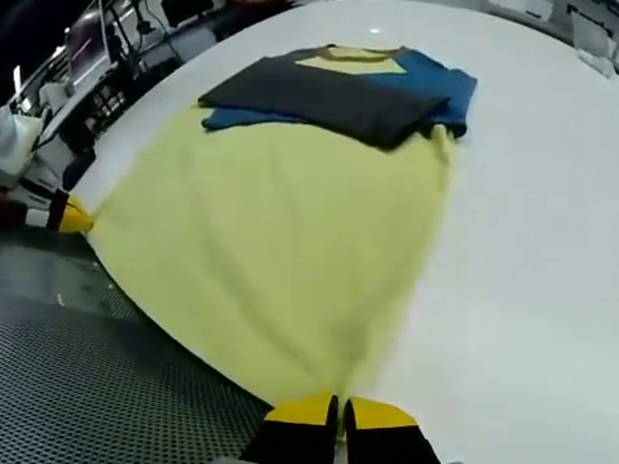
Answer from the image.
Along the camera's viewing axis, the spot at (284, 129) is 253 mm out.
The direct distance between the spot at (261, 228) and the spot at (450, 409) works out to 163 mm.
Of the spot at (450, 409) and the spot at (430, 308), the one in front from the camera's view is the spot at (450, 409).
For the spot at (261, 228) versus the spot at (443, 381), closer to the camera is the spot at (443, 381).
The depth at the spot at (489, 149) is 191 mm.
In camera coordinates, the spot at (406, 366) has a depth of 120 mm.
A straight line from the spot at (430, 308) to the spot at (443, 381) would be 41 mm long.
